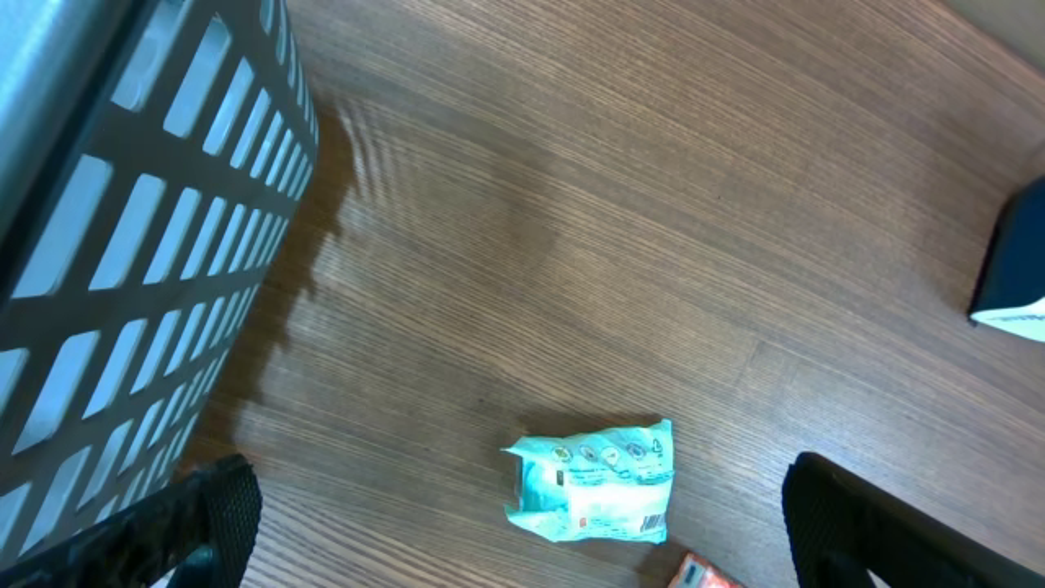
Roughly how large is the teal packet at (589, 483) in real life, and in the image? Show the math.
Actual span: about 9.7 cm
Opposite edges: (517, 485), (671, 481)
Span in the image = sqrt((671 - 517)^2 + (485 - 481)^2) = 154 px
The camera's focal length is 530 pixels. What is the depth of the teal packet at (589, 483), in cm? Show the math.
Distance = focal length * actual span / span in the image = 530 * 9.7 / 154 = 33.4 cm
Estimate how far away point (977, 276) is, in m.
0.40
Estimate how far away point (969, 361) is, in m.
0.40
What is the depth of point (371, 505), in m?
0.33
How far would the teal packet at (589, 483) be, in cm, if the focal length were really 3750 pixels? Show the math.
Distance = focal length * actual span / span in the image = 3750 * 9.7 / 154 = 236.2 cm
